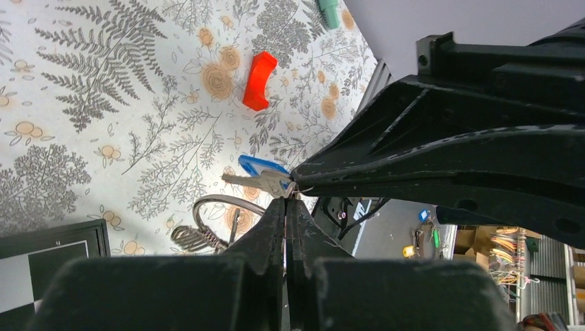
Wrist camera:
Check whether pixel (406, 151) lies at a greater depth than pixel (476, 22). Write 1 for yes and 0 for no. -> 0
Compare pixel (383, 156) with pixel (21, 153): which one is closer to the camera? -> pixel (383, 156)
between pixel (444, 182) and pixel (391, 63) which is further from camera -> pixel (391, 63)
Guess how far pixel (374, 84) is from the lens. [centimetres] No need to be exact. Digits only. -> 65
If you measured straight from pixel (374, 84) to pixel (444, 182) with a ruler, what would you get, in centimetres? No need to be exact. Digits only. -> 57
